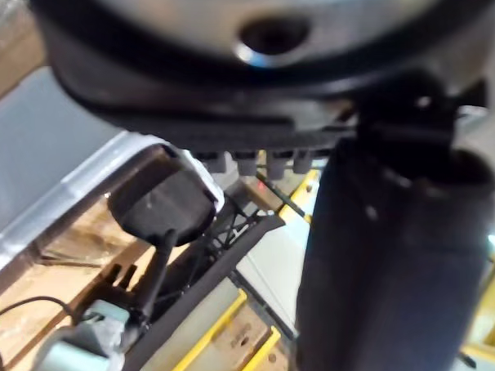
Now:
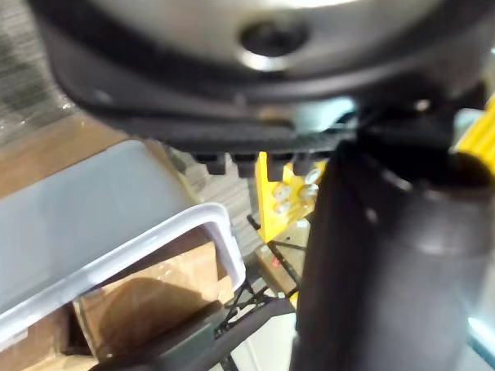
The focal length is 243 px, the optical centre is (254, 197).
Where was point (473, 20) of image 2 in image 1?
on the gripper
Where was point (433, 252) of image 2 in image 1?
moved
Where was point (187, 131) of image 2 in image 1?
on the gripper
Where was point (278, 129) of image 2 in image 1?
on the gripper
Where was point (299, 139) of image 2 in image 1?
on the gripper
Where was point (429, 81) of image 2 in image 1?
on the gripper
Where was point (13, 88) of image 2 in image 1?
out of view
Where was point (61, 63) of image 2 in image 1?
on the gripper
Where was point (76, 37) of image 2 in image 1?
on the gripper
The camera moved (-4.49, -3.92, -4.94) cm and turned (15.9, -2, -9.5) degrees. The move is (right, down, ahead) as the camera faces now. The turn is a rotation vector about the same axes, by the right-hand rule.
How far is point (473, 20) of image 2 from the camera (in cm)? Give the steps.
Same point in image 1: it moves with the camera, so can't triangulate
Depth ≈ 3.9 cm
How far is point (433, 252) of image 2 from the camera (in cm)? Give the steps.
Same point in image 1: it moved, so can't triangulate
Depth ≈ 4.2 cm
